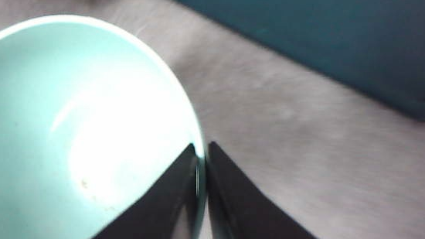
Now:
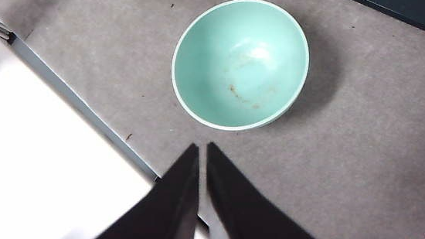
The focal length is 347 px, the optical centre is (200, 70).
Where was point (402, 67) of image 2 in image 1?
[329, 140]
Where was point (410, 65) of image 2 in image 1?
[338, 136]
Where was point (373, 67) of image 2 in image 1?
[294, 141]
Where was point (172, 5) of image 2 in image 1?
hidden
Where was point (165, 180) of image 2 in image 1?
on the gripper
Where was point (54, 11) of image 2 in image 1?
out of view
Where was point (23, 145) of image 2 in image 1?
out of view
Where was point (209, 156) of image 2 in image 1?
on the gripper
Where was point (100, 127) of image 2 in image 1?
out of view
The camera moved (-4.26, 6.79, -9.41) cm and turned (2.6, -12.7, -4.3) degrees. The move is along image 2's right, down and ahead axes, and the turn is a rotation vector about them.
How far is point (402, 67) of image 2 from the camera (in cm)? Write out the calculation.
Same point in image 1: (329, 140)
Lens distortion: small
With the camera's turn undone = (329, 140) rotated by (-2.6, 12.7, 4.3) degrees = (421, 180)
Parallax in y = 180 − 67 = 113 px
Pixels from centre = 180 − 70 = 110 px
Depth = (focal length × move down − pixels from centre × move ahead) ÷ parallax = (347 × 6.79 − 110 × (-9.41)) ÷ 113 = (2356.13 − (-1035.1)) ÷ 113 = 3391.23 ÷ 113 = 30.0 cm
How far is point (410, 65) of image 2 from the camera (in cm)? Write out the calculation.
Same point in image 1: (338, 136)
Lens distortion: small
With the camera's turn undone = (338, 136) rotated by (-2.6, 12.7, 4.3) degrees = (433, 177)
Parallax in y = 177 − 65 = 112 px
Pixels from centre = 177 − 70 = 107 px
Depth = (focal length × move down − pixels from centre × move ahead) ÷ parallax = (347 × 6.79 − 107 × (-9.41)) ÷ 112 = (2356.13 − (-1006.87)) ÷ 112 = 3363 ÷ 112 = 30.0 cm
